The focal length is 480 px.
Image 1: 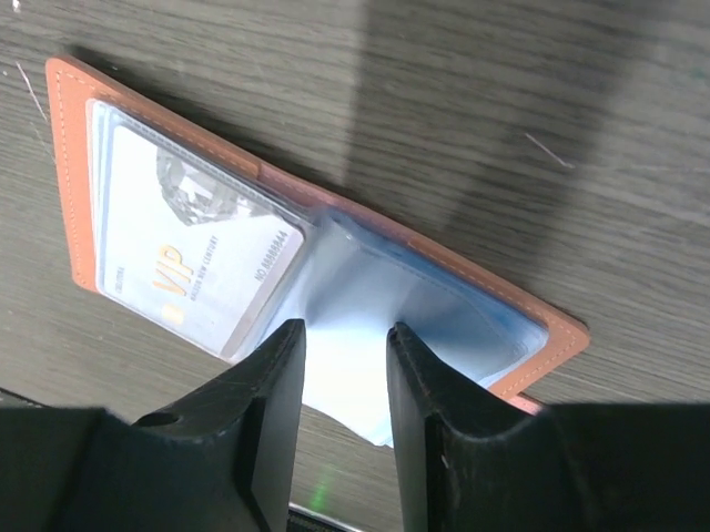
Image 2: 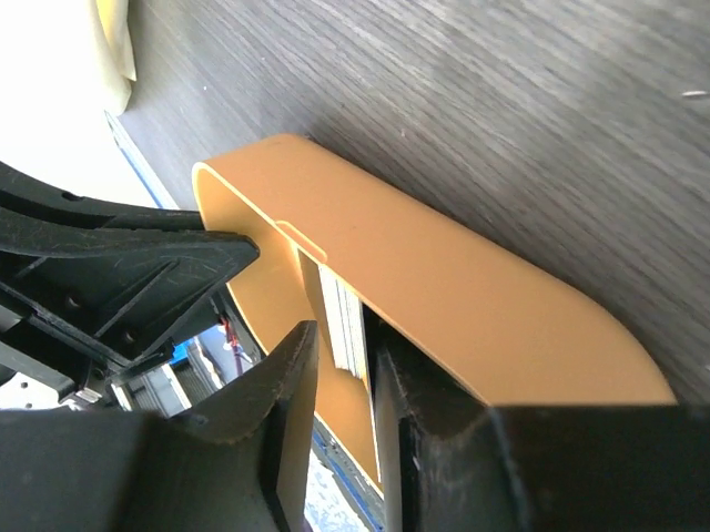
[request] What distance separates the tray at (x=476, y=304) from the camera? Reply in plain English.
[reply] The camera is separated from the tray at (x=476, y=304) by 105 mm.
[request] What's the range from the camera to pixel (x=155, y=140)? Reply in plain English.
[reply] Pixel (x=155, y=140) has a depth from the camera of 445 mm.
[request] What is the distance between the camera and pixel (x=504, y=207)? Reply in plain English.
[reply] Pixel (x=504, y=207) lies at roughly 121 mm from the camera.
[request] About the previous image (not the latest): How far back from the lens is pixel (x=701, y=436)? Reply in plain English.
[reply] Pixel (x=701, y=436) appears at a camera distance of 33 mm.
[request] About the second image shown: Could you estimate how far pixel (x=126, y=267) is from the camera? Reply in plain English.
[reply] Along the camera's viewing axis, pixel (x=126, y=267) is 205 mm out.
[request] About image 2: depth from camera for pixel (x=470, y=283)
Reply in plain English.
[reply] Along the camera's viewing axis, pixel (x=470, y=283) is 111 mm out.
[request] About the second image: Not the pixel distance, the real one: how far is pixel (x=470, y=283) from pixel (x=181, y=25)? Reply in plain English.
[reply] The distance of pixel (x=470, y=283) from pixel (x=181, y=25) is about 226 mm.
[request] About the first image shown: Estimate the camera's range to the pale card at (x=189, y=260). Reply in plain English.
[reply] Along the camera's viewing axis, the pale card at (x=189, y=260) is 146 mm out.
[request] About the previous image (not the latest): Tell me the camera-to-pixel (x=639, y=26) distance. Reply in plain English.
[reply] Pixel (x=639, y=26) lies at roughly 81 mm from the camera.
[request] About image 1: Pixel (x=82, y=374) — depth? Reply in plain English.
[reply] Pixel (x=82, y=374) appears at a camera distance of 273 mm.
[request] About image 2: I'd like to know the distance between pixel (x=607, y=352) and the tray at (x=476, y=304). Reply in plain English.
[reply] The tray at (x=476, y=304) lies at a distance from pixel (x=607, y=352) of about 27 mm.
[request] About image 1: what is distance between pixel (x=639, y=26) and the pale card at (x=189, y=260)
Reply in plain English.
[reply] The distance separating pixel (x=639, y=26) and the pale card at (x=189, y=260) is roughly 124 mm.
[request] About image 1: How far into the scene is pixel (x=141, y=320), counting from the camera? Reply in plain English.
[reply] Seen from the camera, pixel (x=141, y=320) lies at a depth of 206 mm.
